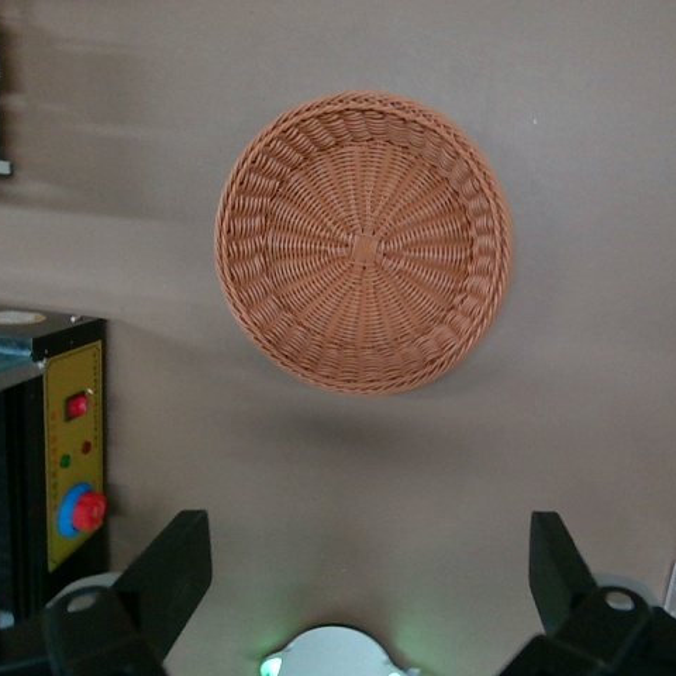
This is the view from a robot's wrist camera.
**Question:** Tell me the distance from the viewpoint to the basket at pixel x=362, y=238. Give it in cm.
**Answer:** 57.1 centimeters.

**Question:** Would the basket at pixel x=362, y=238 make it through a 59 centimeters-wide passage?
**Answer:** Yes.

